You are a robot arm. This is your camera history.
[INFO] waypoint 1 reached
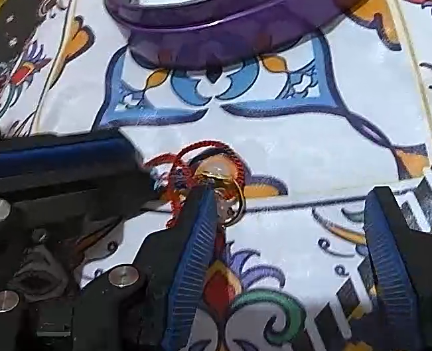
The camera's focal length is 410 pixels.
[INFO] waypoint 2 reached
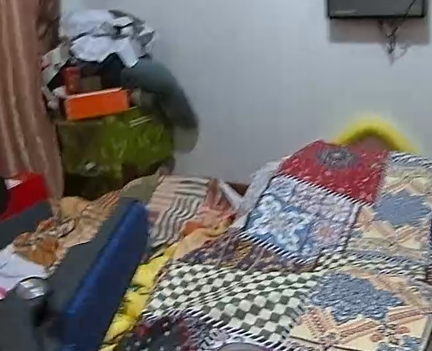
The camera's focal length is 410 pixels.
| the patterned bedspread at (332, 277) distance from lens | 57.9 cm |
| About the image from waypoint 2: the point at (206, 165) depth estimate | 208.9 cm |
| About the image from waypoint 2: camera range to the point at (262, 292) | 55.6 cm |
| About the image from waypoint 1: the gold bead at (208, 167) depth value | 13.2 cm |
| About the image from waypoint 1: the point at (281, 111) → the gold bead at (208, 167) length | 3.0 cm |
